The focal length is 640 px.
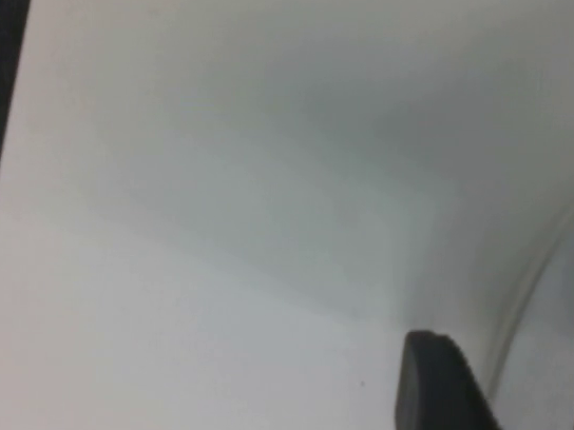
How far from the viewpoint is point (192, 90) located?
134 millimetres

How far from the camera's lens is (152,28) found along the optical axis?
0.134 metres

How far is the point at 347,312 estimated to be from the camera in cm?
13.6

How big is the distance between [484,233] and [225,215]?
56 millimetres

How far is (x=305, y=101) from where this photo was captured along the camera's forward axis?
136 millimetres

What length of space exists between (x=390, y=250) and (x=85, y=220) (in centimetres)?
6.4

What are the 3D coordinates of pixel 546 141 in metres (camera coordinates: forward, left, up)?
(0.138, -0.055, 0.016)

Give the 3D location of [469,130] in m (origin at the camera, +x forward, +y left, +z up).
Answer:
(0.137, -0.039, 0.018)

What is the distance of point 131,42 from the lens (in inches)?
5.26

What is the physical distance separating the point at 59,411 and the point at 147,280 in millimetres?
32

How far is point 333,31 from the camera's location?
0.447 feet

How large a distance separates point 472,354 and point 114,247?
0.079 meters

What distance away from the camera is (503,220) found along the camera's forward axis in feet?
0.452

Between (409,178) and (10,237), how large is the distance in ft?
0.276

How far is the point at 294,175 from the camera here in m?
0.135

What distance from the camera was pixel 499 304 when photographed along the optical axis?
137 millimetres

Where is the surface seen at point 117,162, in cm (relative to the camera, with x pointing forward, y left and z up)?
(13.3, 3.5, 1.1)

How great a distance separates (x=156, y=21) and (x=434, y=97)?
2.39 inches
